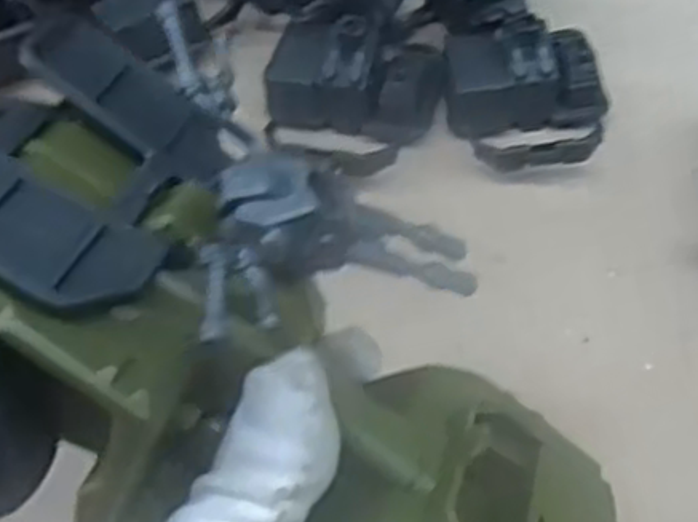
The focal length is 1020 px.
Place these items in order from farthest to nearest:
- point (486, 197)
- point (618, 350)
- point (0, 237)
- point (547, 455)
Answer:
point (486, 197)
point (618, 350)
point (547, 455)
point (0, 237)

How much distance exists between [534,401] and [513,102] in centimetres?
13.2

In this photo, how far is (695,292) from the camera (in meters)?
0.389

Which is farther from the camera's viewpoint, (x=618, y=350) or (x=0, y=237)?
(x=618, y=350)

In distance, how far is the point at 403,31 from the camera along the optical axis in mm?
462

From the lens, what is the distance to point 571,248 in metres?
0.408

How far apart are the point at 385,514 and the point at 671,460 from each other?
0.171 meters

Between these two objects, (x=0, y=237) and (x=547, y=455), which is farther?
(x=547, y=455)

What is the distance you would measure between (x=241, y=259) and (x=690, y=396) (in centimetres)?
24.4

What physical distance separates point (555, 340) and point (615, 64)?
138mm

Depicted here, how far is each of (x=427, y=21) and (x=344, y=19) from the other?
5.2 cm

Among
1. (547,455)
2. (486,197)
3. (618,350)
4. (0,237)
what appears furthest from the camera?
(486,197)

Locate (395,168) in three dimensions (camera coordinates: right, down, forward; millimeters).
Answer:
(20, -38, 428)

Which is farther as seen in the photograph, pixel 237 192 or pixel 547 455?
pixel 547 455

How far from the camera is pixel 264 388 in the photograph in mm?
212

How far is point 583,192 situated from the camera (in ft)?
1.379

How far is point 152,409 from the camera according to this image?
7.71 inches

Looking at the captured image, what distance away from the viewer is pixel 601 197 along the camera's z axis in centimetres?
41.8

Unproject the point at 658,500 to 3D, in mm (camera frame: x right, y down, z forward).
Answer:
(111, 86, 354)

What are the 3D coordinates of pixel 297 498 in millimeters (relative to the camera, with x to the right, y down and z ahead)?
(-10, 49, 213)

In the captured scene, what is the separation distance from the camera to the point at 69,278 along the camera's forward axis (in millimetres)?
193

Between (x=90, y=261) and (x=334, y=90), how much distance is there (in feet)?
0.791

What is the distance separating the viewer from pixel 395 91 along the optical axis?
42.1 cm
